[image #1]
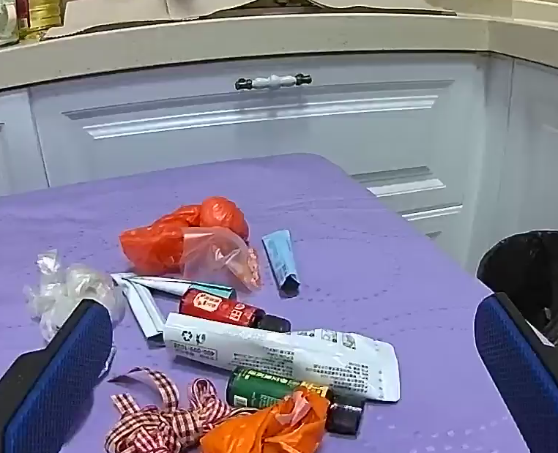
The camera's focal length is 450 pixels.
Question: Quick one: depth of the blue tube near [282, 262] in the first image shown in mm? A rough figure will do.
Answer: 326

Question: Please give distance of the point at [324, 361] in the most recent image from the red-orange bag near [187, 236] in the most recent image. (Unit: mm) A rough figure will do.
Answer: 134

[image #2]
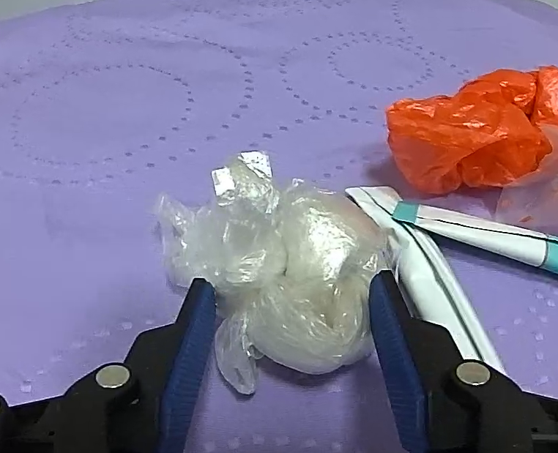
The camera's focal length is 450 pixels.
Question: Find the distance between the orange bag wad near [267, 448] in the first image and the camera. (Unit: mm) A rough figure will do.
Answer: 180

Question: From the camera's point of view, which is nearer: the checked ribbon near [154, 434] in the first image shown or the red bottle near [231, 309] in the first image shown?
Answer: checked ribbon

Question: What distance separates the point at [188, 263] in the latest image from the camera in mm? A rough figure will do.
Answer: 132

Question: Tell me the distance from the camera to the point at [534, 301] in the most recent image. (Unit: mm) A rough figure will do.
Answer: 143

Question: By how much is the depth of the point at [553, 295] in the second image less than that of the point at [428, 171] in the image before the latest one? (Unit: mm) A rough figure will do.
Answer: 679

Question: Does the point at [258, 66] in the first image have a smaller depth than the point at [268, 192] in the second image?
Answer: no

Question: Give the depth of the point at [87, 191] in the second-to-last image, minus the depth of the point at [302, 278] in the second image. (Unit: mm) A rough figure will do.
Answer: 376

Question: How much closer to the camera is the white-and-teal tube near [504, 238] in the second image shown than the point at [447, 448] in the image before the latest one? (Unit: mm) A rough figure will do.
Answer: 51

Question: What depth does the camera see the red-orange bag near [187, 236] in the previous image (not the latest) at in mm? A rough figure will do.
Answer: 311

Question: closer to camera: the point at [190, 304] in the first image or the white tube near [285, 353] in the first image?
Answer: white tube near [285, 353] in the first image

